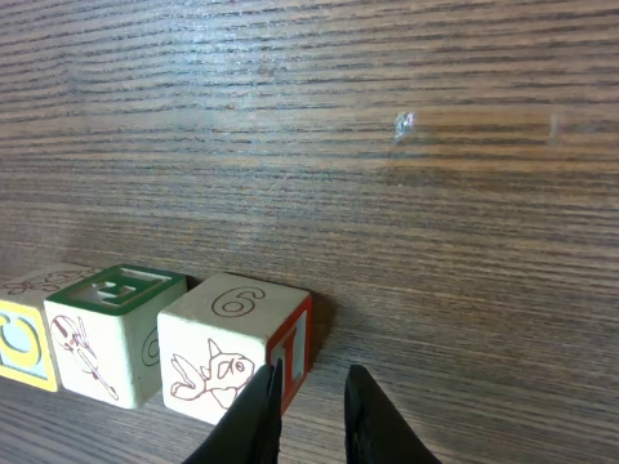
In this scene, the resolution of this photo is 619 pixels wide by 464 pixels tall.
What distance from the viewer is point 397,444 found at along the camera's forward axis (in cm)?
6.0

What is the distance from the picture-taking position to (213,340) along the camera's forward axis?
0.327 feet

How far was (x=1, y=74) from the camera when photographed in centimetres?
14.0

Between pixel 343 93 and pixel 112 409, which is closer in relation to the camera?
pixel 343 93

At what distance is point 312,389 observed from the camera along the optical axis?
130 mm

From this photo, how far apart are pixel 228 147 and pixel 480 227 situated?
69 mm

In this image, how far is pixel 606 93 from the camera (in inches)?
3.22

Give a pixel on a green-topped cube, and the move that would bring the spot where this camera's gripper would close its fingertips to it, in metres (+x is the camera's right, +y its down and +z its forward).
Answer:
[111,328], offset (-0.054, -0.009, 0.017)

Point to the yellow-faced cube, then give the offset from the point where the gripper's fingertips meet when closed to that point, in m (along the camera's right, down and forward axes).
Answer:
(19, 338), offset (-0.090, -0.002, 0.033)

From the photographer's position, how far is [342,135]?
10.4 centimetres

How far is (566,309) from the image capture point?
3.78 inches

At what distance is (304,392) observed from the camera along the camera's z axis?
0.131 meters

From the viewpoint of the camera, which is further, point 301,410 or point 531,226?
point 301,410

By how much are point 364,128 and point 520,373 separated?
7.3cm

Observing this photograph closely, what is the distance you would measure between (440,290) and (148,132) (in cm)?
9.4

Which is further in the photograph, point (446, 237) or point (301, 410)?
point (301, 410)

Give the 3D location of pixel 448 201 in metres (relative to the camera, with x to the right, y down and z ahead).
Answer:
(0.033, -0.007, 0.099)

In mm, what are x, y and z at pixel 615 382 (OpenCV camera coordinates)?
(72, 35, 97)

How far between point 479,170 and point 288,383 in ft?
0.236
